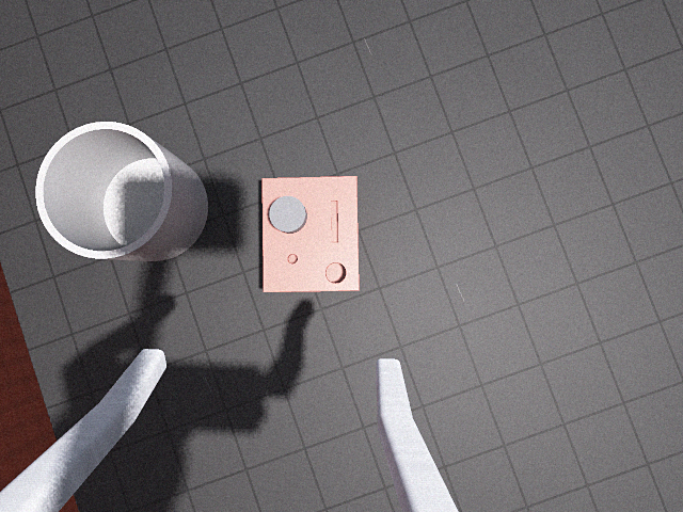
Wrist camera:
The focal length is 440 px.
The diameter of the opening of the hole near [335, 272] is 1.4 cm.
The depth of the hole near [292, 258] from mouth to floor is 0.6 cm.
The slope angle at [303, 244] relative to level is 0°.
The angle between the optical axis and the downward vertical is 3°.
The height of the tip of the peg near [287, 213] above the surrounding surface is 1.1 cm.
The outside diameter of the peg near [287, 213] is 2.3 cm.
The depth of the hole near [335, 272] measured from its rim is 1.0 cm.
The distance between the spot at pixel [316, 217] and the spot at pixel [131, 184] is 13.6 cm.
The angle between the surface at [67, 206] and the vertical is 0°.
